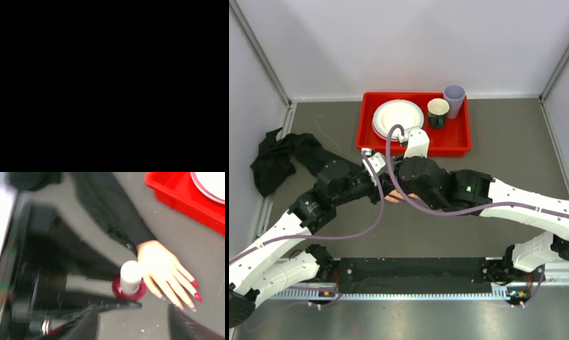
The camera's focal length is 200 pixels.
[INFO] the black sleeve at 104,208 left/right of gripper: left
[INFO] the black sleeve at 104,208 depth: 0.486 meters
